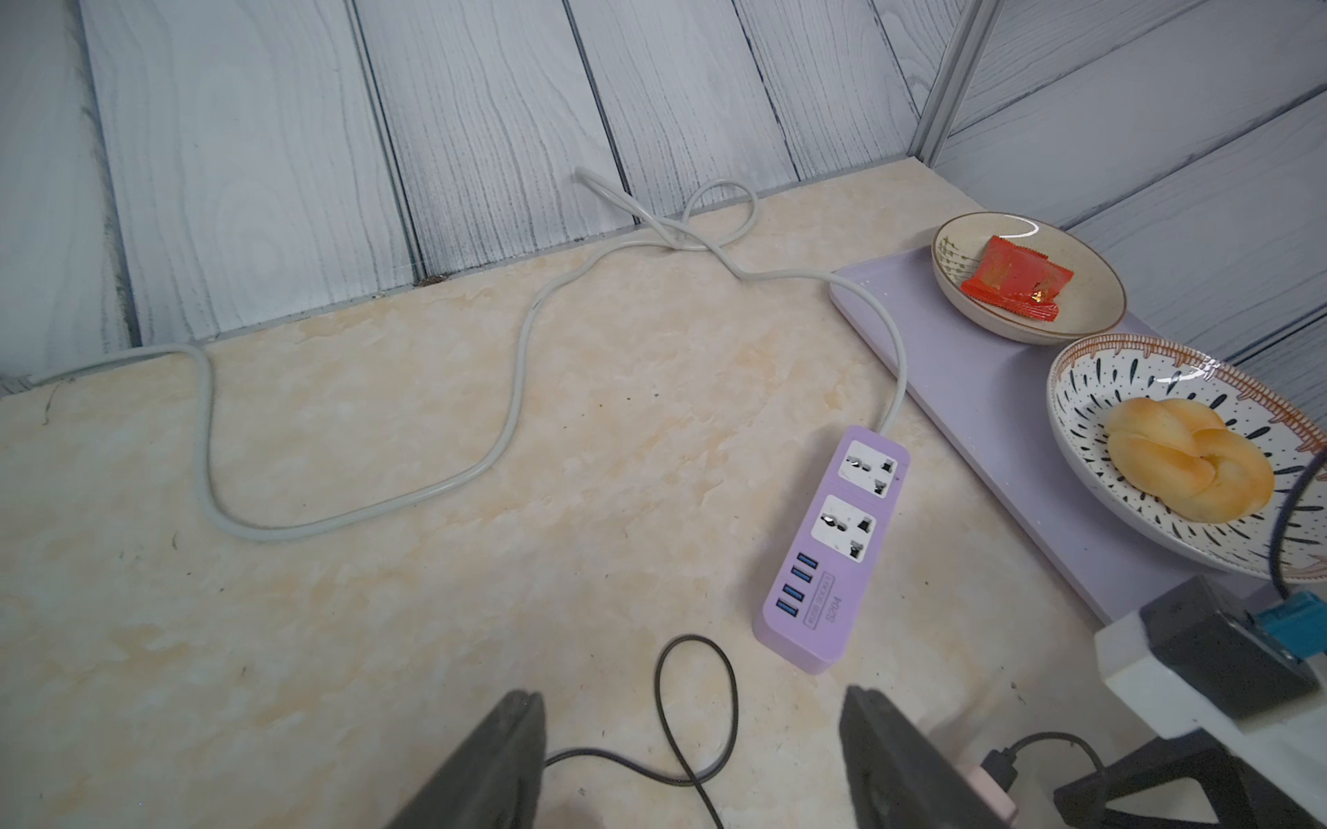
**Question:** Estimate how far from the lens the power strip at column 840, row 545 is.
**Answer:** 0.274 m

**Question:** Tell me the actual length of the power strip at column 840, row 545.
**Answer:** 0.153 m

